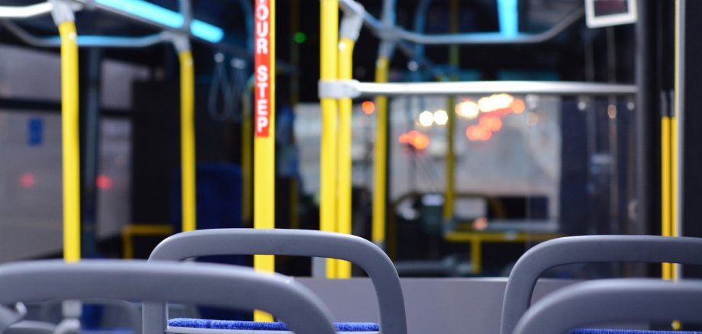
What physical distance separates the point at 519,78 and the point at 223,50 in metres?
1.92

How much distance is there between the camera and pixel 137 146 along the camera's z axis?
466cm

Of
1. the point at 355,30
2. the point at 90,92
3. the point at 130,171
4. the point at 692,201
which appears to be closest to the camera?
the point at 692,201

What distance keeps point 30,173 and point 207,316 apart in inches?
44.1

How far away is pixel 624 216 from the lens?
2680 millimetres

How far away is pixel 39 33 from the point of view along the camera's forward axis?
3.61 meters

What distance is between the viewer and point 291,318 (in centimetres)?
56

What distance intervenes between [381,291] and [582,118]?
8.08 feet

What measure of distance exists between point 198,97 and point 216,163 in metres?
0.41

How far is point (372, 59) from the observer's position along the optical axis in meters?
4.63

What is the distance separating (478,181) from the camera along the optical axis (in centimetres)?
491

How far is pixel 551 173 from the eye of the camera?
3703 mm

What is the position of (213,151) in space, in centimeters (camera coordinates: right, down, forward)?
(-83, -9, 466)

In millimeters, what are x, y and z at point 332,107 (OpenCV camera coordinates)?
(-44, -138, 1806)

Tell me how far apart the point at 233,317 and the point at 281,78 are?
1.54m

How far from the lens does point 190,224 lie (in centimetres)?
271

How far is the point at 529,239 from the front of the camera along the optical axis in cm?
375

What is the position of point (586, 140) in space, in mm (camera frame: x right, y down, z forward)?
(962, -108, 3154)

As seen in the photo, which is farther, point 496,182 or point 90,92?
point 496,182

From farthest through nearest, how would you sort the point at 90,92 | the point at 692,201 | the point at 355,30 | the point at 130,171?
the point at 130,171
the point at 90,92
the point at 355,30
the point at 692,201

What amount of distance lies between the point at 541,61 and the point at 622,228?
7.60 ft

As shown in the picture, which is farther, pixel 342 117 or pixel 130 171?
pixel 130 171

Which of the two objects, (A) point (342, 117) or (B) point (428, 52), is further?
(B) point (428, 52)
